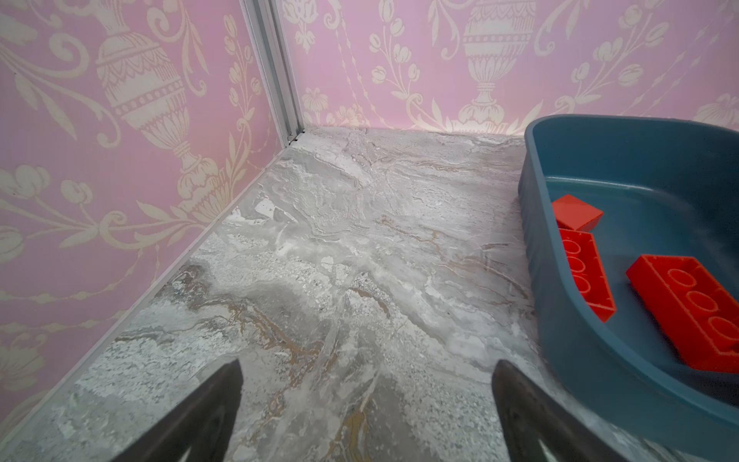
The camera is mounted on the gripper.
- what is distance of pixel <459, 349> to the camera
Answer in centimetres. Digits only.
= 16.9
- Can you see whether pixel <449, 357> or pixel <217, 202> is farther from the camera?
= pixel <217, 202>
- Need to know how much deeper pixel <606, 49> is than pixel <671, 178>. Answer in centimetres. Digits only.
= 7.5
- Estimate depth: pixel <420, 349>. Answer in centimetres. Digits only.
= 17.1
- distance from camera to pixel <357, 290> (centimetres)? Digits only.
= 20.6
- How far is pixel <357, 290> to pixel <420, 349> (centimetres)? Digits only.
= 6.3
